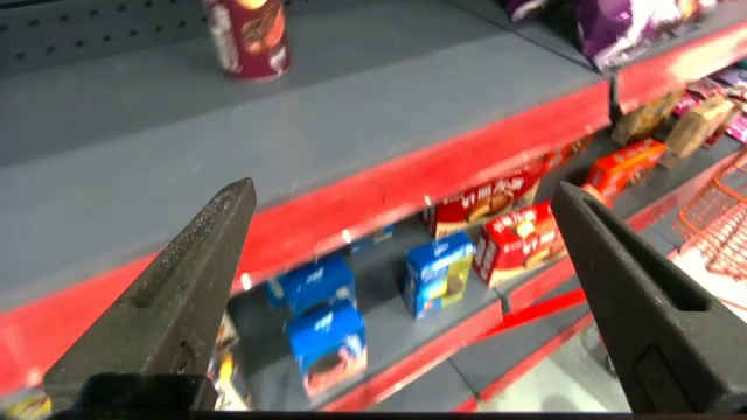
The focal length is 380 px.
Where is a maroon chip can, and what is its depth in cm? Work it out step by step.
Position in the image: (248, 21)
Edges: (215, 42), (285, 33)
Size in the image = sqrt((285 - 215)^2 + (42 - 33)^2) = 71 px
True size ≈ 5.8 cm
Depth = focal length * true size / size in the image = 380 * 5.8 / 71 = 31.0 cm
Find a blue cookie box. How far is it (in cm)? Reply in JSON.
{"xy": [320, 284], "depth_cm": 49.4}
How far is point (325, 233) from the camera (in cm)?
25.8
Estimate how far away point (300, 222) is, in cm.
24.4
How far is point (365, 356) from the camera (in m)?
0.511
